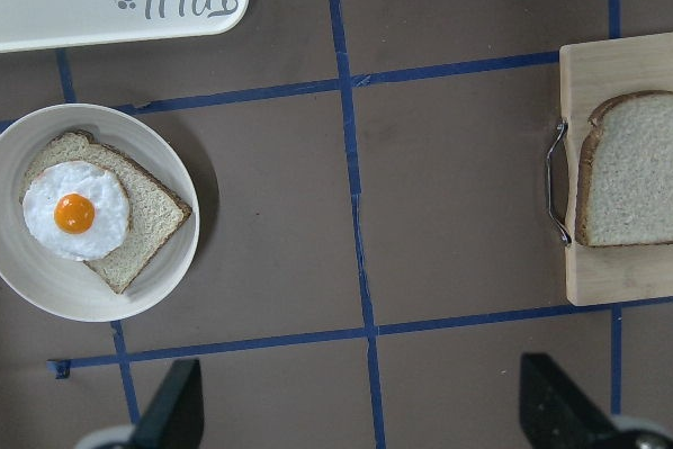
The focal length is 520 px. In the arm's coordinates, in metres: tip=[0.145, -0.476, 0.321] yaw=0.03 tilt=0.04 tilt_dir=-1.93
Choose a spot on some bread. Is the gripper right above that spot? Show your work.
Bread: pixel (627, 161)
Going straight down, the gripper lands at: (338, 195)
Offset right in the image ≈ 0.249 m
Offset up in the image ≈ 0.031 m
Image right, in the arm's axes = (cos(yaw), sin(yaw)) = (cos(0.03), sin(0.03)) = (1.000, 0.030)
Image up, in the arm's axes = (-sin(yaw), cos(yaw)) = (-0.030, 1.000)
Move = offset right * image right + offset up * image up = 0.249 * (1.000, 0.030) + 0.031 * (-0.030, 1.000) = (0.248, 0.038) m
Goal = tip + move = (0.145, -0.476) + (0.248, 0.038) = (0.393, -0.438) m
Distance to move = sqrt(0.248^2 + 0.038^2) = 0.251 m
Lined up (within 0.02 m)? 0.251 >= 0.02, so no
